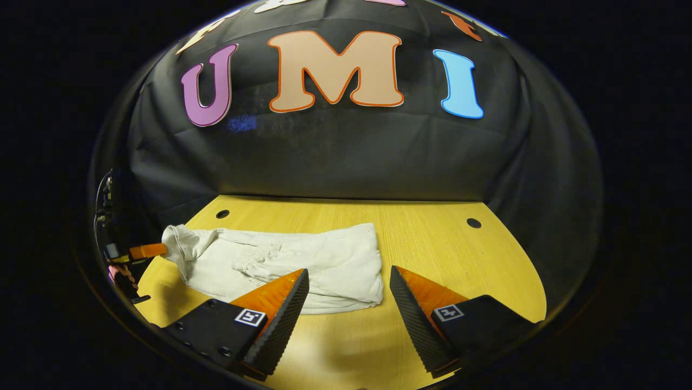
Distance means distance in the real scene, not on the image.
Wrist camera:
What's the straight distance from the spot at pixel (350, 232) over to the spot at pixel (263, 232)?
About 0.247 m

From this vantage point, how far off is the spot at pixel (352, 231)?
About 0.389 m

Compute the norm of the vector from the spot at pixel (383, 98) to the spot at pixel (424, 313).
About 0.487 m

